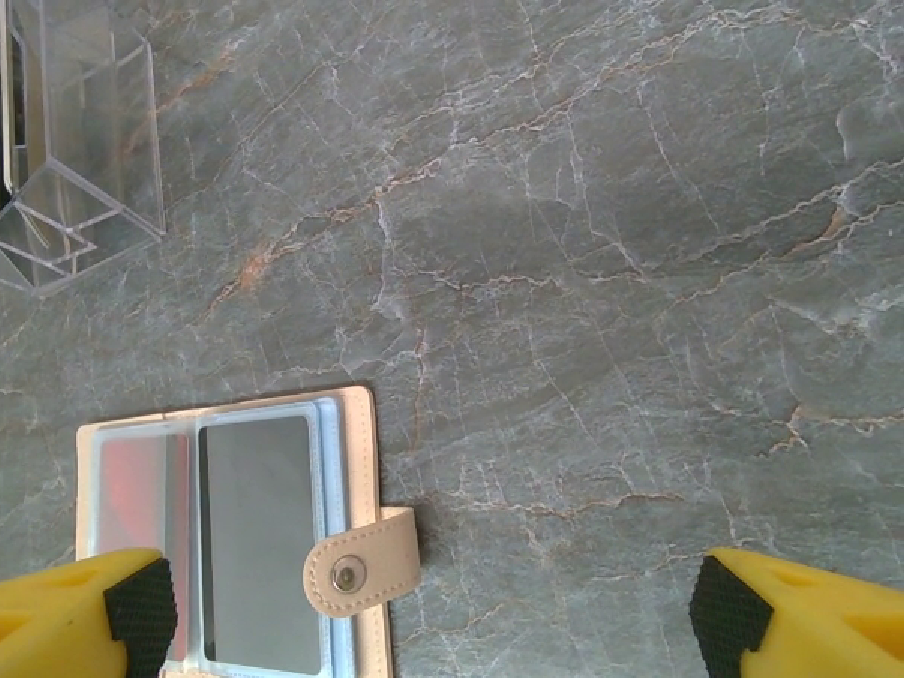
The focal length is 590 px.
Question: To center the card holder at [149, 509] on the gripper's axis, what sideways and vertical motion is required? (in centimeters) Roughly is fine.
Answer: 11 centimeters to the left / 8 centimeters down

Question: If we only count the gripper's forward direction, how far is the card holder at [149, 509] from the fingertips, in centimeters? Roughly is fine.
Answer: 11 centimeters

